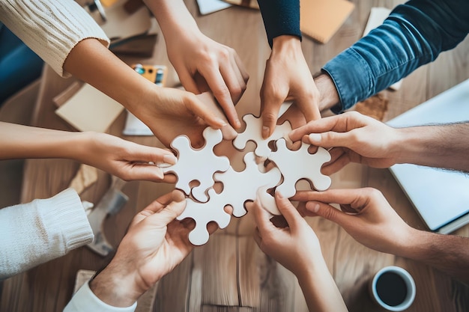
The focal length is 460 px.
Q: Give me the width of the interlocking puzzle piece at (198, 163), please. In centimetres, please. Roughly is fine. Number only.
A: 9
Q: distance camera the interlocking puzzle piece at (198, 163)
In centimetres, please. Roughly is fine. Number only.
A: 68
